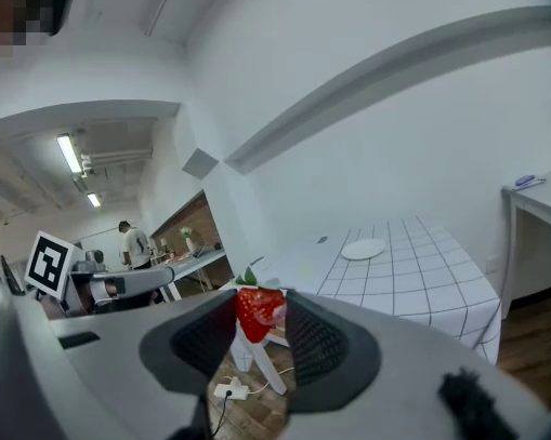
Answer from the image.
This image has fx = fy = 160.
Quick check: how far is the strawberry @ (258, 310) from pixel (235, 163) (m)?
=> About 1.306 m apart.
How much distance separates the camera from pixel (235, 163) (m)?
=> Estimated at 1.258 m.
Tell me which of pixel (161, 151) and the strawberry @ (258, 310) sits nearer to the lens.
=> the strawberry @ (258, 310)
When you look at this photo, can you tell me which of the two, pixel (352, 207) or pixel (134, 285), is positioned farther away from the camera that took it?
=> I'd go with pixel (352, 207).
